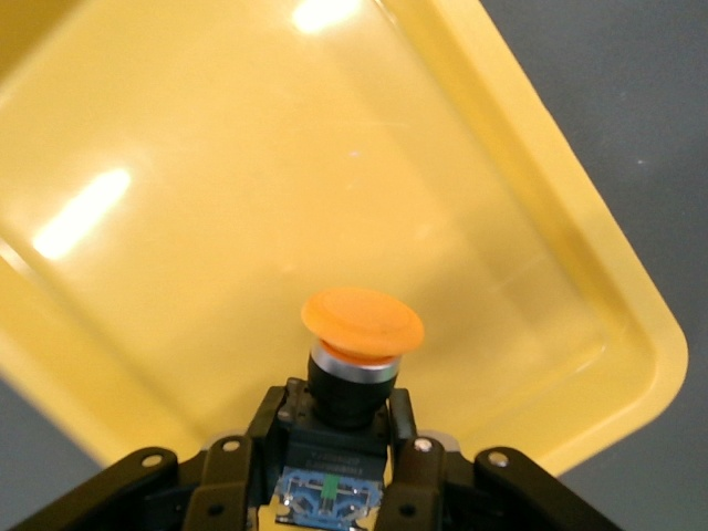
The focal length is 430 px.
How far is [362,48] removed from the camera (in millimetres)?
187

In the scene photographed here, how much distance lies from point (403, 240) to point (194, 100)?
11.7cm

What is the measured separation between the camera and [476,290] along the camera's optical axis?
0.716ft

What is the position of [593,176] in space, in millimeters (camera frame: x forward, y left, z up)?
(203, -113, 43)

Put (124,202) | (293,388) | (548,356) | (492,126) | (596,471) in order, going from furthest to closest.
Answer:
(596,471)
(548,356)
(124,202)
(492,126)
(293,388)

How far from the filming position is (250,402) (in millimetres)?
238

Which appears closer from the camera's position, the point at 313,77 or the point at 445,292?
the point at 313,77

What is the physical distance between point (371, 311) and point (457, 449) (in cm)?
5.0

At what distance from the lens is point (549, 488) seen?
0.317 ft

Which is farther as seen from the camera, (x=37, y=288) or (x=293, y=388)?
(x=37, y=288)

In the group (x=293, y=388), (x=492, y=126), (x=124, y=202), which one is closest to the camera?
(x=293, y=388)

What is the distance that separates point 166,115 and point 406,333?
0.497 ft

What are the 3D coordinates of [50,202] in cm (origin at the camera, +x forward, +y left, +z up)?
(20.8, 15.1, 3.2)

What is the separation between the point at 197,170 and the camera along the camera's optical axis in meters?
0.203

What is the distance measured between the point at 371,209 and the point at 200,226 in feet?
0.277

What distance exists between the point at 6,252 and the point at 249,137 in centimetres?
13.8

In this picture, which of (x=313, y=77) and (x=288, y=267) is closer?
(x=313, y=77)

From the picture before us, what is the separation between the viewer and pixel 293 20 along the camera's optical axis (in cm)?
18.5

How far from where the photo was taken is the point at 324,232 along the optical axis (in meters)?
0.211

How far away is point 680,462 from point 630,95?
210 millimetres

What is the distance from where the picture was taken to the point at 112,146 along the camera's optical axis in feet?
0.657

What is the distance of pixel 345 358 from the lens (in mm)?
127

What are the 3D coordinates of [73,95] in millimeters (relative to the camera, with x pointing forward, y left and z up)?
(194, 130, 79)
